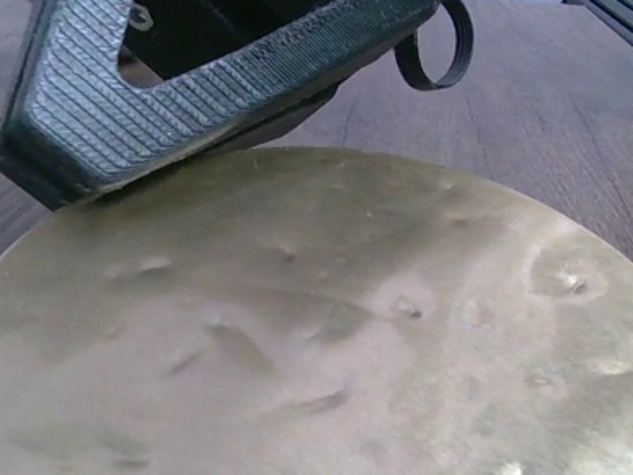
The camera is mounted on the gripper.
Operator: What's the camera's distance to pixel (387, 111)?
Robot: 322 mm
Operator: Checking: how far is pixel (67, 310) from my camera right now?
Robot: 71 mm
Operator: Is the camera closer to pixel (273, 97) than to pixel (170, 33)?
Robot: Yep
Operator: Find the distance between pixel (447, 221) and the camera.
Robot: 91 mm
Operator: What distance separates pixel (323, 291) from the camera?
Robot: 77 mm
Operator: What distance separates pixel (576, 213) from the camera?
Robot: 240 mm
Operator: Distance from pixel (387, 111) to pixel (170, 33)?
Robot: 196 mm
